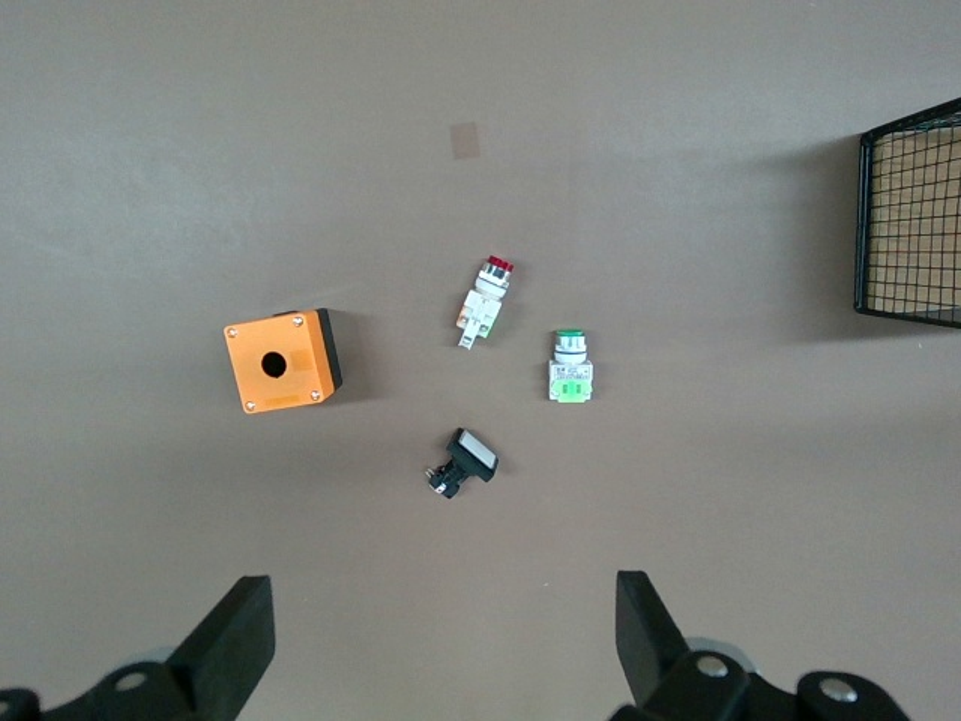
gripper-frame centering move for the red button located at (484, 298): 0.9 cm to the right, 9.1 cm up
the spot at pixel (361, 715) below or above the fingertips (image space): below
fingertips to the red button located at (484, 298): 35.9 cm
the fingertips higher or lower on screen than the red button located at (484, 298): lower
